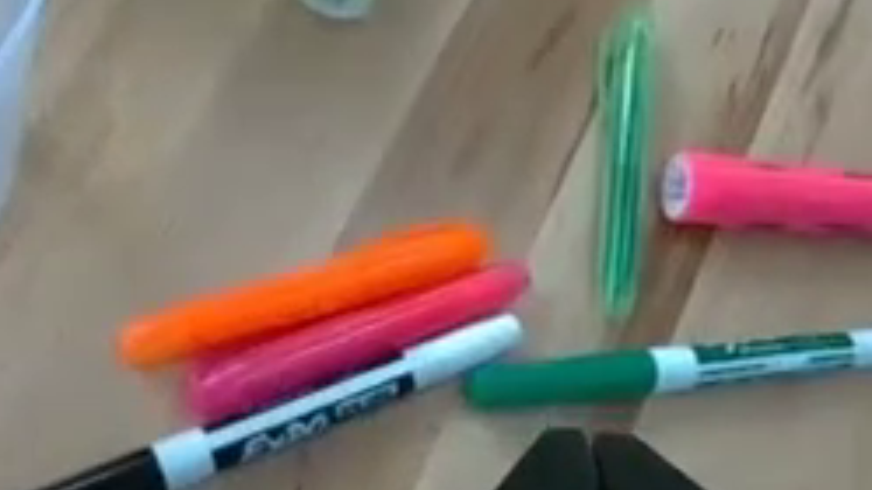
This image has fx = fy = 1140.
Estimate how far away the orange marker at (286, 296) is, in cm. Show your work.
True span ≈ 8.9 cm
Edge pixels: (115, 346), (485, 238)
Apparent span = √((485 - 115)² + (346 - 238)²) = 385 px
Distance from the camera = focal length × true span / apparent span = 1140 × 8.9 / 385 = 26.4 cm
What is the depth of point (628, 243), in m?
0.292
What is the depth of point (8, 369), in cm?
24.5
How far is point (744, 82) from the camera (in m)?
0.326
